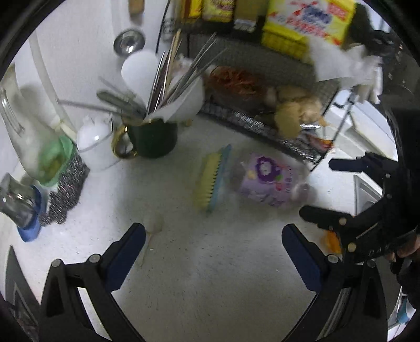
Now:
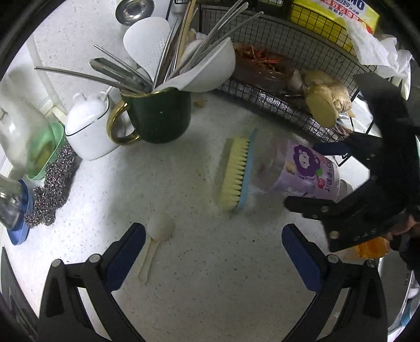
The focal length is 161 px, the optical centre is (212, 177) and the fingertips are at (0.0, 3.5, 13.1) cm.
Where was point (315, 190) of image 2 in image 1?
[275, 192]
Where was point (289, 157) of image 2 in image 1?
[252, 167]
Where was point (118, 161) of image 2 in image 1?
[120, 172]
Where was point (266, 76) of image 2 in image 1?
[242, 97]
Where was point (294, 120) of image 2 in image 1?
[265, 134]
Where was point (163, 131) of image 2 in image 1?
[155, 150]
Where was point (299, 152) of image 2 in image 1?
[261, 163]
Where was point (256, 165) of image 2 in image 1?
[228, 174]
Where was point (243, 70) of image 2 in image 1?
[220, 94]
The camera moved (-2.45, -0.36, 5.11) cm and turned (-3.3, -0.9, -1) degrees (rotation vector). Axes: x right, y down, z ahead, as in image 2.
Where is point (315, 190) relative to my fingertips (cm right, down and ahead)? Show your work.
Same point in image 1: (275, 192)
Lens distortion: too large to triangulate
Depth by eye ≈ 13.6 cm
Right of the camera ≈ 10.3 cm
Down from the camera ≈ 1.3 cm
Offset = (right, down, depth) − fingertips = (10.3, 1.3, 13.6) − (0.0, 3.5, 13.1) = (10.3, -2.2, 0.5) cm
Would closing now pinch that exact spot? no
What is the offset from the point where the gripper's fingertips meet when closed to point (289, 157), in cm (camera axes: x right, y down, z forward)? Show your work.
Same point in image 1: (252, 167)
Lens distortion: too large to triangulate
Depth by eye ≈ 14.7 cm
Right of the camera ≈ 7.8 cm
Down from the camera ≈ -2.0 cm
Offset = (right, down, depth) − fingertips = (7.8, -2.0, 14.7) − (0.0, 3.5, 13.1) = (7.8, -5.5, 1.6) cm
Would closing now pinch that exact spot? no
